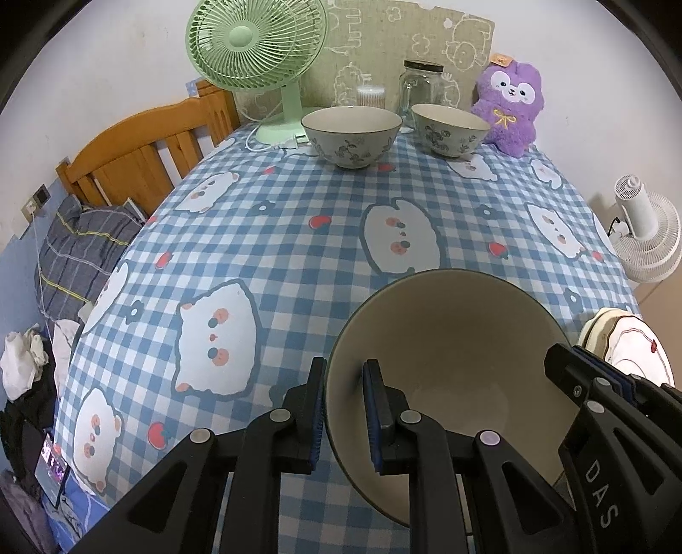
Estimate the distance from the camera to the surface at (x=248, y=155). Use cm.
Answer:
36.5 centimeters
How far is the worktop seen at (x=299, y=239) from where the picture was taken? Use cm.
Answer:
24.3 centimeters
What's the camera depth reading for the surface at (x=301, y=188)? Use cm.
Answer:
29.4 centimeters
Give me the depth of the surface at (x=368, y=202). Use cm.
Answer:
27.3 centimeters
